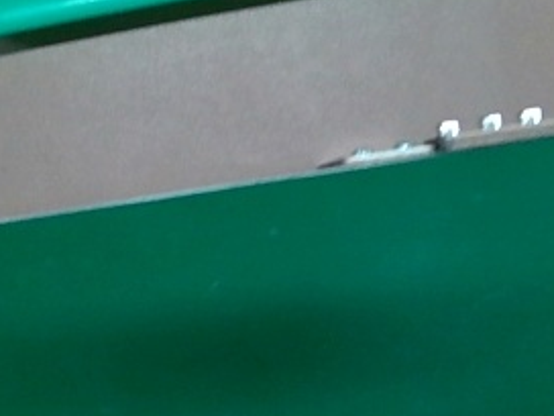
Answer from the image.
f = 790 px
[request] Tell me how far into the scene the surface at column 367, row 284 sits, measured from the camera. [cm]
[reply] It's roughly 28.0 centimetres from the lens.
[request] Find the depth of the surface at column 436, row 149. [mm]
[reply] Roughly 281 millimetres from the viewpoint.
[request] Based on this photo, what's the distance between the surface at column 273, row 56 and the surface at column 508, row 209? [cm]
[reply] Approximately 12.3 centimetres.
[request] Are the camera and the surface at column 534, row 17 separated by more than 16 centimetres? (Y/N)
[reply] Y
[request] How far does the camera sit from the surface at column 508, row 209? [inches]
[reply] 11.1 inches from the camera.
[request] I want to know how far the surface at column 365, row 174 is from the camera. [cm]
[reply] It's 27.8 centimetres away.
